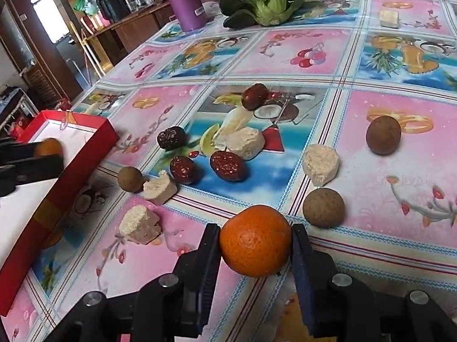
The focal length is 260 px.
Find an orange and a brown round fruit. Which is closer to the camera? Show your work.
Orange: at (256, 236), depth: about 10.4 cm
Brown round fruit: at (383, 134), depth: about 14.9 cm
Compare the depths: 10.4 < 14.9
Closer: orange
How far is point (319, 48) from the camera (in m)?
0.278
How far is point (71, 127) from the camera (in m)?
0.324
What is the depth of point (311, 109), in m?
0.208
